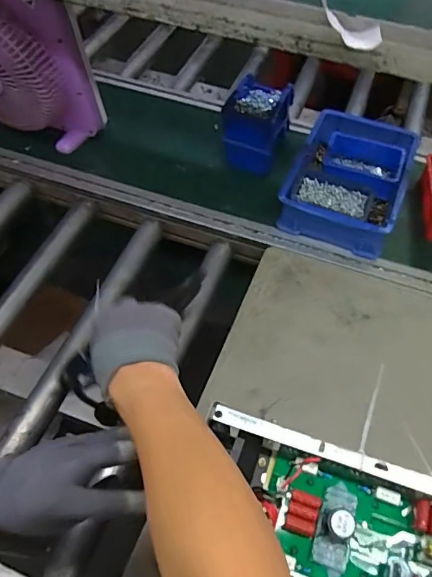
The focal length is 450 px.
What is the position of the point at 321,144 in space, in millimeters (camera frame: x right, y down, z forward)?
(226, -303, 941)

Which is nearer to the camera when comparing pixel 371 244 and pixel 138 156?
pixel 371 244

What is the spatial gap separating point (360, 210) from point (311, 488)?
57.0 cm

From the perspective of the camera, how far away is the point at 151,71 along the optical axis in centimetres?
145.7

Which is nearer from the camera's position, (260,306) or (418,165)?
(260,306)

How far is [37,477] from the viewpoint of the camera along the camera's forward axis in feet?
1.282

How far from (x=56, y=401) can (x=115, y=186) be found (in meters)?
0.439

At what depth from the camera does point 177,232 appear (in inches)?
35.81

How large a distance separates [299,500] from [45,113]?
2.892ft

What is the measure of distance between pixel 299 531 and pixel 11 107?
3.023 ft

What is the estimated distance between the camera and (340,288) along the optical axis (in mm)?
775

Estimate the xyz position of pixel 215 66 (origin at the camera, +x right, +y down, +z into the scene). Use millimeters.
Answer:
(3, -697, 1426)

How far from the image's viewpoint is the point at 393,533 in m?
0.405

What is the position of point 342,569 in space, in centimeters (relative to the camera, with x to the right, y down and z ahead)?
(11.1, 24.2, 38.4)

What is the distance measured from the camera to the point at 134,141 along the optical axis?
1.042 m

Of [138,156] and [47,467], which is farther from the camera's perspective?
[138,156]

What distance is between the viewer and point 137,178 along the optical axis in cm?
99.5

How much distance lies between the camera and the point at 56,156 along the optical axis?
0.998 metres

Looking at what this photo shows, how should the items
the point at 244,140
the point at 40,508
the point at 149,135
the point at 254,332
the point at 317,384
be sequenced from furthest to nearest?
the point at 149,135
the point at 244,140
the point at 254,332
the point at 317,384
the point at 40,508

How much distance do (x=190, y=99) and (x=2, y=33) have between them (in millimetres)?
464

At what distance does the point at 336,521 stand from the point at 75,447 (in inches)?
9.34

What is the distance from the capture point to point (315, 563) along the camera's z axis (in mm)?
388

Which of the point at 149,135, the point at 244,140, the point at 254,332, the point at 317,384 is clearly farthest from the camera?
the point at 149,135
